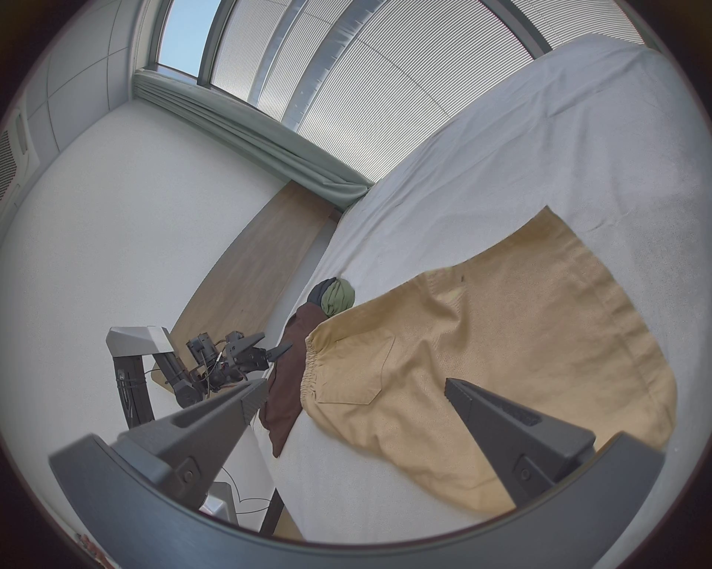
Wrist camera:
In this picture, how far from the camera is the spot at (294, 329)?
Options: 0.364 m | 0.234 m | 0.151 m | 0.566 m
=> 0.566 m
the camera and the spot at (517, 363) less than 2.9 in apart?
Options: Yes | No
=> No
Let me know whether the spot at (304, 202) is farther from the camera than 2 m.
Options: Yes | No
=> No
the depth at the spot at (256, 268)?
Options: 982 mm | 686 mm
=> 982 mm
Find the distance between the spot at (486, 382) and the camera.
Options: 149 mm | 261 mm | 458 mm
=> 149 mm
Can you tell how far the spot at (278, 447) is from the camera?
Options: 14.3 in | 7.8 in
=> 14.3 in
